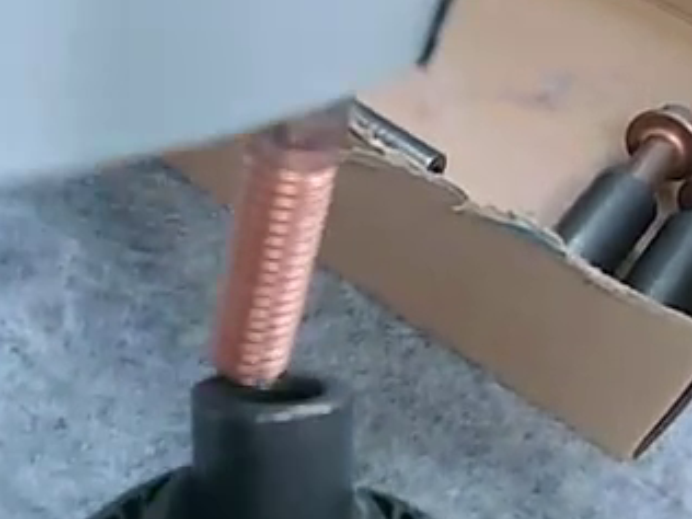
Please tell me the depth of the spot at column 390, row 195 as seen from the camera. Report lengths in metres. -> 0.20
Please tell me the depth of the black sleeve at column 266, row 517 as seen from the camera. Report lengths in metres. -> 0.11
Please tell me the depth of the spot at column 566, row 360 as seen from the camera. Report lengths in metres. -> 0.20
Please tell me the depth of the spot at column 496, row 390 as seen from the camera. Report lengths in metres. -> 0.22
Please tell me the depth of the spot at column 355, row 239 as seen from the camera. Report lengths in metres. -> 0.22
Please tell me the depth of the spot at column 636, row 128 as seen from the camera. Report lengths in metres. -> 0.26
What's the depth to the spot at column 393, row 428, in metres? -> 0.21
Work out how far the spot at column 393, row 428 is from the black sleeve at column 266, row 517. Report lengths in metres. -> 0.11
